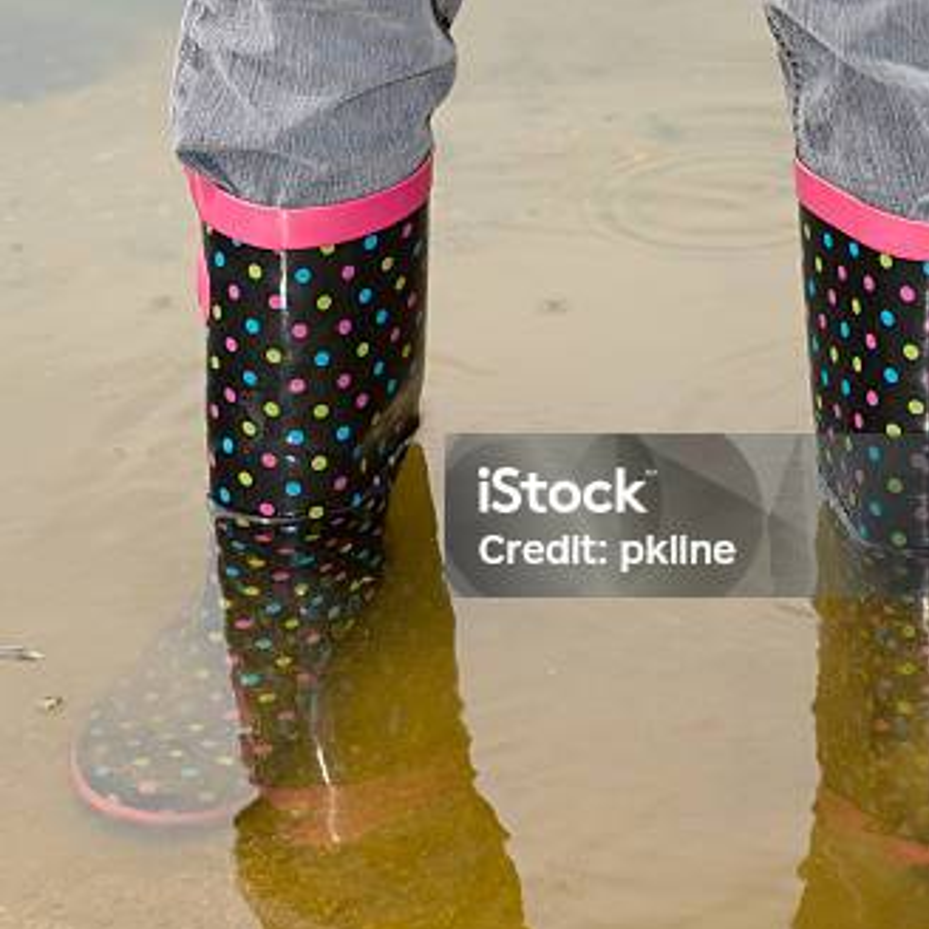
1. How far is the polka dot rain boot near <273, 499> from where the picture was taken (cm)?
about 227.0 cm
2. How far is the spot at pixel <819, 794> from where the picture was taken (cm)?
about 214.4 cm
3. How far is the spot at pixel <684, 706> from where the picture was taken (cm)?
about 221.5 cm
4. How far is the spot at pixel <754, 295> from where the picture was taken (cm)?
about 259.7 cm
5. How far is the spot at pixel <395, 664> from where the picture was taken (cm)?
about 225.4 cm
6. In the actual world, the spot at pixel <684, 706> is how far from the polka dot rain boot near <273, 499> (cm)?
about 25.5 cm
